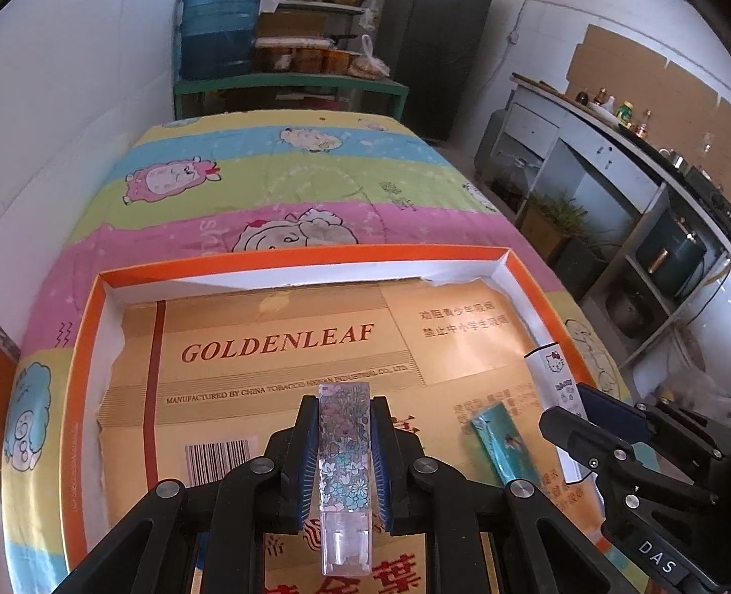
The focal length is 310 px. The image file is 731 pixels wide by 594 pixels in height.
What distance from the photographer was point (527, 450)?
14.3 centimetres

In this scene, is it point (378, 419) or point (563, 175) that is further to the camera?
point (563, 175)

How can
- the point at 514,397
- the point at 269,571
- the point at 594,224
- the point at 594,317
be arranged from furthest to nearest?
the point at 594,224 > the point at 594,317 > the point at 514,397 > the point at 269,571

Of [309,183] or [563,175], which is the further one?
[563,175]

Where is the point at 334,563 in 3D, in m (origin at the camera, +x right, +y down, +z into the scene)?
(-0.010, 0.099, 0.085)

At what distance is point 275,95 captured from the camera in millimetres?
1437

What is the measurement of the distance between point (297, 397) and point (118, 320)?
128 mm

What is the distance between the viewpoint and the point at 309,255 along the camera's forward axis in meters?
0.189

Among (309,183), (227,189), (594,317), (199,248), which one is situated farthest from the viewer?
(594,317)

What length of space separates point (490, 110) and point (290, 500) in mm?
2446

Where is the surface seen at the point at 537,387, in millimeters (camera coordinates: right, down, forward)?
(94, 47, 147)

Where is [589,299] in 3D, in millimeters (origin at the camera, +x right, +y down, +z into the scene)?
(929, -12, 1052)

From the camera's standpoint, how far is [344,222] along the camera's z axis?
26.6 cm

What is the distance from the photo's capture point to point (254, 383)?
0.151 meters

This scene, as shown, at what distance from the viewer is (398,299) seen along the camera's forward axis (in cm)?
21.5

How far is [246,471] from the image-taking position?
71 mm

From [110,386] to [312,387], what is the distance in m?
0.118

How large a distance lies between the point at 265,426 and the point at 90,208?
0.311 metres

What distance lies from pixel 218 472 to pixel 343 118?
1.889 ft

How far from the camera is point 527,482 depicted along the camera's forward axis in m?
0.065

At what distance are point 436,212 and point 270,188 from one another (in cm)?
17.3

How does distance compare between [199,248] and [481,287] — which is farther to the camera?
[481,287]

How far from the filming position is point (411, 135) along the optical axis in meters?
0.517
